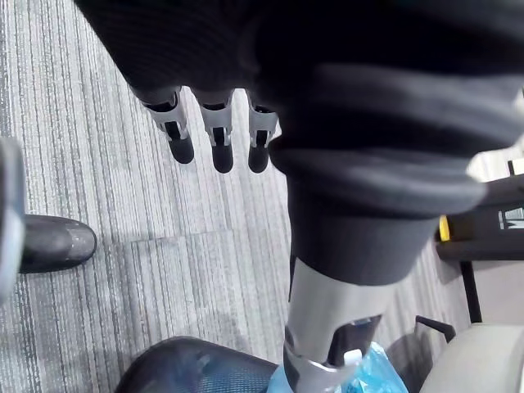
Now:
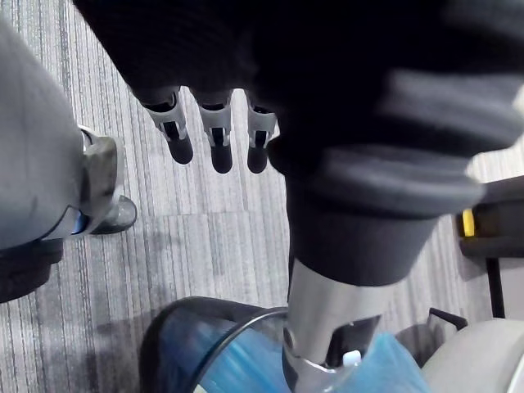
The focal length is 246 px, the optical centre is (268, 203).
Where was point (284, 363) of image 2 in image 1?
on the gripper
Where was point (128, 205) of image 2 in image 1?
[83, 232]
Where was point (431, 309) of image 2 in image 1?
[418, 317]
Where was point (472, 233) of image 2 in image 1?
[447, 238]
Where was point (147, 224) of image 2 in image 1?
[111, 254]
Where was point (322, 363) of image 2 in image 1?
on the gripper
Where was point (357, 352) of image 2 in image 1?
on the gripper
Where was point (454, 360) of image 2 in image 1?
[451, 374]
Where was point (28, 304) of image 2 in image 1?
out of view
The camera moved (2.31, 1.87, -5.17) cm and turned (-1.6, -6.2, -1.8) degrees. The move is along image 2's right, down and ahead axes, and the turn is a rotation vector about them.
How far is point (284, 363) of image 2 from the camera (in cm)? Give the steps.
Match in image 1: it moves with the camera, so can't triangulate
Estimated depth ≈ 9.7 cm
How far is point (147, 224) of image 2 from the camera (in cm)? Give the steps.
Match in image 1: (111, 254)
Lens distortion: small
Corrected for the turn = (111, 254) rotated by (1.6, 6.2, 1.8) degrees = (146, 240)
Shift in y = 240 - 224 = 16 px
Pixels from centre = 240 - 203 = 37 px
Depth = (focal length · move down - pixels from centre · move ahead) / shift = (246 · 1.87 - 37 · (-5.17)) / 16 = (460.02 - (-191.29)) / 16 = 651.31 / 16 = 40.7 cm
